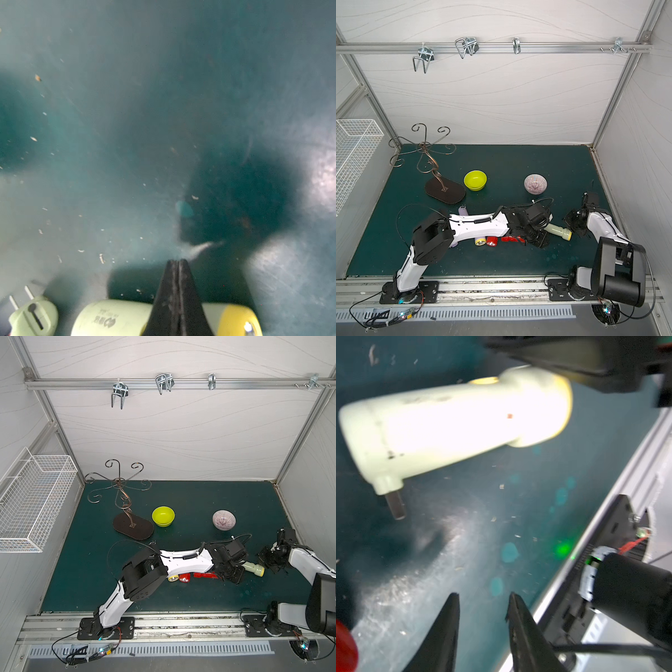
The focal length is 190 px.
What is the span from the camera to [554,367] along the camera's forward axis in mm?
104

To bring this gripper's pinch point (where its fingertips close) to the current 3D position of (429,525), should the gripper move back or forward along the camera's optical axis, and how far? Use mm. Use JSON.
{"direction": "forward", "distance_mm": 26}

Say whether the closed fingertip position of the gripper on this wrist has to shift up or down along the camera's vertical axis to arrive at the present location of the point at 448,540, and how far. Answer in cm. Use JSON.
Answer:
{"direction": "up", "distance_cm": 2.3}

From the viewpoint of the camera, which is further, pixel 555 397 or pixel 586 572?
pixel 586 572

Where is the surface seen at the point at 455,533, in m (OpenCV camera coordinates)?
(-0.036, 0.019, 0.134)

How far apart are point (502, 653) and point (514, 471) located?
6.14 inches

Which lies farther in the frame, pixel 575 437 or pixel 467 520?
pixel 575 437

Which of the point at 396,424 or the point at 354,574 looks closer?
the point at 396,424

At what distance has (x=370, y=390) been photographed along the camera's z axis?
0.305 feet

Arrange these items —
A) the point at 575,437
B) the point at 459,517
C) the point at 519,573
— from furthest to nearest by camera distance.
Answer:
the point at 575,437, the point at 519,573, the point at 459,517

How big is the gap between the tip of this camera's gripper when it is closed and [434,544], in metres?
0.053

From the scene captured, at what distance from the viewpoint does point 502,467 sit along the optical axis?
15.0 centimetres

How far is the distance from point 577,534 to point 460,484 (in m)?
0.152

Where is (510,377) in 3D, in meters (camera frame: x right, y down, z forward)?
(0.003, -0.066, 0.104)

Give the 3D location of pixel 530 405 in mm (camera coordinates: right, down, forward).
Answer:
(14, -50, 103)

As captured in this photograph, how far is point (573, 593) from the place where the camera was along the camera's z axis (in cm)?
21.5

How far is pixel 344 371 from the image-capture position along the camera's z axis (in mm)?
85

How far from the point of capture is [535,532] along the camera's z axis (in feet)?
0.598

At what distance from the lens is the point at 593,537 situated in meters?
0.234

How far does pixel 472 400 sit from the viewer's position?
88mm

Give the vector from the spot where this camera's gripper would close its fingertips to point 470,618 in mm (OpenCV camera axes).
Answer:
(-18, 38, 55)

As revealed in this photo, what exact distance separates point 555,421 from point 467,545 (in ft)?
0.323

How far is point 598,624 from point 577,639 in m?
0.048

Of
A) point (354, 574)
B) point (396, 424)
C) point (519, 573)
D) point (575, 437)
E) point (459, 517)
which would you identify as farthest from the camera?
point (575, 437)

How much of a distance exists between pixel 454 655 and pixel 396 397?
0.114 meters

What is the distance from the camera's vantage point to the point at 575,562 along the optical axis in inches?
8.78
